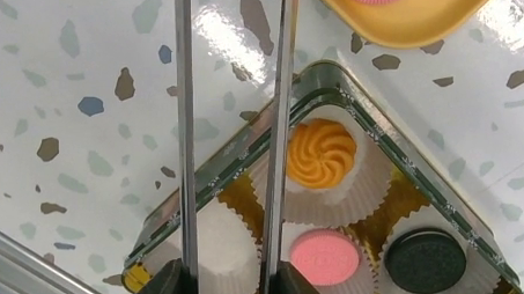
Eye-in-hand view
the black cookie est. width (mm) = 45
